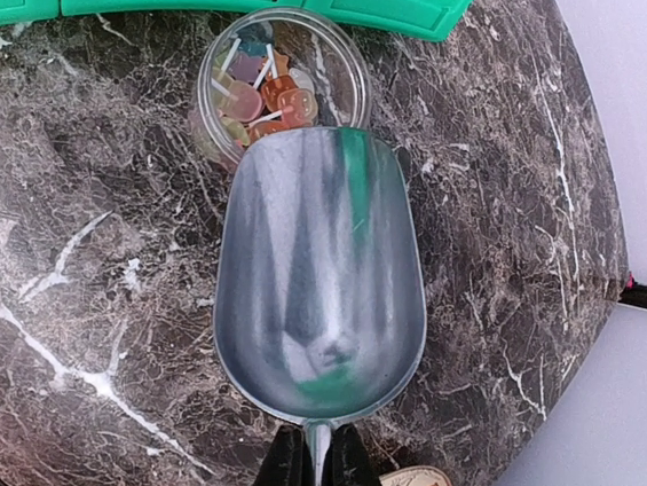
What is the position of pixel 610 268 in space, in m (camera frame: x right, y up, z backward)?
(0.424, -0.038, -0.471)

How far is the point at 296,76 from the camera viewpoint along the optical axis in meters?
0.226

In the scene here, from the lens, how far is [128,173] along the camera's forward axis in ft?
0.634

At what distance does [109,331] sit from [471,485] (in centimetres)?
40.9

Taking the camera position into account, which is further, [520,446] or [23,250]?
[520,446]

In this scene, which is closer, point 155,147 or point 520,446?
point 155,147

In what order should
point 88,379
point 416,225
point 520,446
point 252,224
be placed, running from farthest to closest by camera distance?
point 520,446, point 416,225, point 88,379, point 252,224

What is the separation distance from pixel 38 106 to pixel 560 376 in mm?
589

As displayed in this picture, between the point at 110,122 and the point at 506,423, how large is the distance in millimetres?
467

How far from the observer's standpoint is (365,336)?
11.0 cm

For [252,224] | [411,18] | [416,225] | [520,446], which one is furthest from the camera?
[520,446]

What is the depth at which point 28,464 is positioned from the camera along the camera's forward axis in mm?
172

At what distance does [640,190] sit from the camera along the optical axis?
450 millimetres

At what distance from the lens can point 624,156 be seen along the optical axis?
1.444 feet

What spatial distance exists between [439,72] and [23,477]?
42.0 centimetres

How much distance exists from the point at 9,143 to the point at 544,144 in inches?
17.64

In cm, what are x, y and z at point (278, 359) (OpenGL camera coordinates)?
(-1.2, -3.1, -10.2)

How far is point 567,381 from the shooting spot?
44.1cm

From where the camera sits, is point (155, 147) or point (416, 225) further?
point (416, 225)

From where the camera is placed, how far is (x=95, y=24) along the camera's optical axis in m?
0.172

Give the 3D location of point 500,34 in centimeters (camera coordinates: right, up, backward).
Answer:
(17.2, 19.9, -31.5)

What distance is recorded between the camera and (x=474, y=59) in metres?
0.301

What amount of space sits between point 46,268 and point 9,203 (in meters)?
0.042
